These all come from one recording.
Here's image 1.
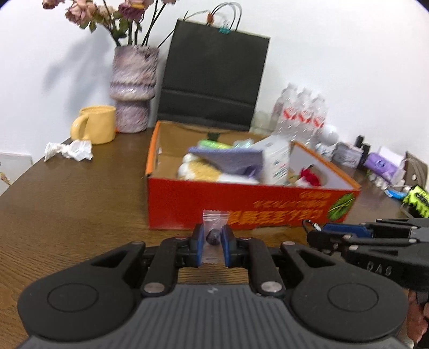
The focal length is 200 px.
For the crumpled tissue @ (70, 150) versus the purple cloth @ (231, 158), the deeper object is the crumpled tissue.
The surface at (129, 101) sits 464 mm from the camera.
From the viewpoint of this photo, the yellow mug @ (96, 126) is 385 mm away.
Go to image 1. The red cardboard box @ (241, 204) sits 222 mm from the camera.
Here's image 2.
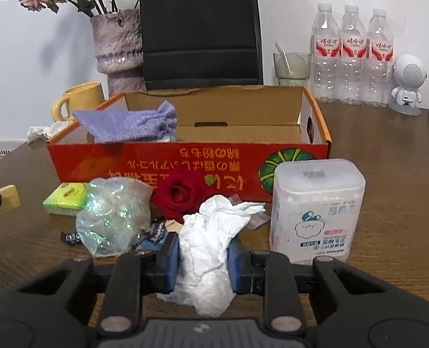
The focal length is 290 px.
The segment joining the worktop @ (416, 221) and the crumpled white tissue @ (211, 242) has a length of 247 mm.
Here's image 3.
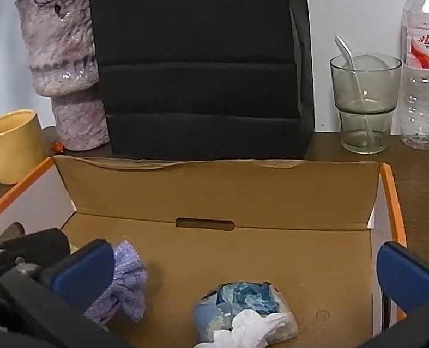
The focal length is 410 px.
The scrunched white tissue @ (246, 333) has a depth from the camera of 215 mm.
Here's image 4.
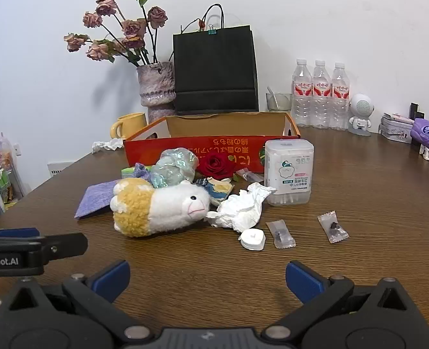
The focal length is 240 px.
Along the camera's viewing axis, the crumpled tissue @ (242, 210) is 273 mm out.
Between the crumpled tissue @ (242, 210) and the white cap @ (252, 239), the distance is 38 mm.
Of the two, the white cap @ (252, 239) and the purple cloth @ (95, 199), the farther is the purple cloth.
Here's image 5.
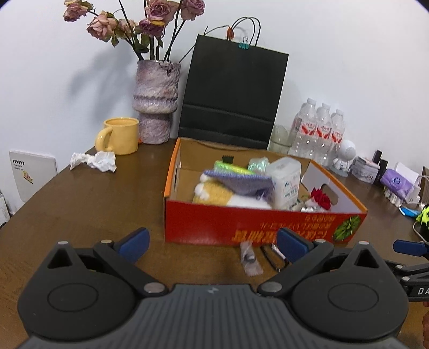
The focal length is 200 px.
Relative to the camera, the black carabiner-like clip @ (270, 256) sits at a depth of 255 mm.
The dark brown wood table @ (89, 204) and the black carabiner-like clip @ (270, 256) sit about 292 mm from each other.
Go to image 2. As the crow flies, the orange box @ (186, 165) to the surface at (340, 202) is 163 mm.
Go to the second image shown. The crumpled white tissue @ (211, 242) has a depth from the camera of 129 mm.
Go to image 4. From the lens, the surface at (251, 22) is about 685 mm away.
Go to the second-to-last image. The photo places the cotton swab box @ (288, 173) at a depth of 305 mm.
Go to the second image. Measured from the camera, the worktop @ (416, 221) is 250 mm away.
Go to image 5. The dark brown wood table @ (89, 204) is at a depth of 280 mm.
